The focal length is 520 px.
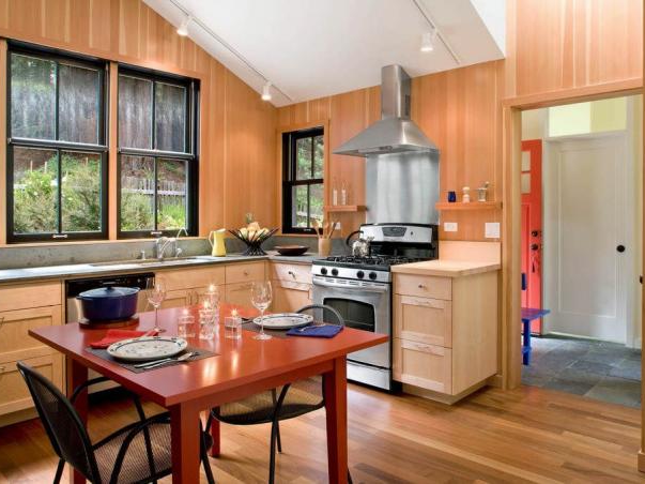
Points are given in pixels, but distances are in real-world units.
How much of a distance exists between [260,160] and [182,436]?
4.19 m

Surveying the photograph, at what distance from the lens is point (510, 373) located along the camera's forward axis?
12.6 ft

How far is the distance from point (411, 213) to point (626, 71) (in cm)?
184

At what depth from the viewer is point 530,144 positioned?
5.56 m

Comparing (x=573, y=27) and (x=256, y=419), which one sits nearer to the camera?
(x=256, y=419)

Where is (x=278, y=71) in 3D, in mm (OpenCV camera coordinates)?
(-415, -1619, 4939)

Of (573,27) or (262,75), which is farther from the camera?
(262,75)

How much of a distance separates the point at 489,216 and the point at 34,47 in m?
3.62

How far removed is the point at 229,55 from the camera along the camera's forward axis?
16.0 ft

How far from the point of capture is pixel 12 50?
3.83m

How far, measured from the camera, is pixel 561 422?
321cm

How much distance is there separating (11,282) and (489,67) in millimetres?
3563

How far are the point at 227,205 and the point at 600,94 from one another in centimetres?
334

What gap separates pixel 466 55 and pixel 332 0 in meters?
1.09

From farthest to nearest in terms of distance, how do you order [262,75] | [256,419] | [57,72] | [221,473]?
1. [262,75]
2. [57,72]
3. [221,473]
4. [256,419]

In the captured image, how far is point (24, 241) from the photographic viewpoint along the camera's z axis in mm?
3899

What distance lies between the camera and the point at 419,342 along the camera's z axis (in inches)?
142

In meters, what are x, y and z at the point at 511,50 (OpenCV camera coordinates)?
(1.39, -1.40, 3.76)

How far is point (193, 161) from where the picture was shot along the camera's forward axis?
16.1 feet

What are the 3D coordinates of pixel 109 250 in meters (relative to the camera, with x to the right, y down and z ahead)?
(-1.73, 0.07, 4.28)

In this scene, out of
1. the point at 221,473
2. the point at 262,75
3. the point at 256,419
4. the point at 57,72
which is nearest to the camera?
the point at 256,419

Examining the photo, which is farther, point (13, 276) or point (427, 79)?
point (427, 79)

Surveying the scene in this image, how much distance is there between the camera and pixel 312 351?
6.09 ft
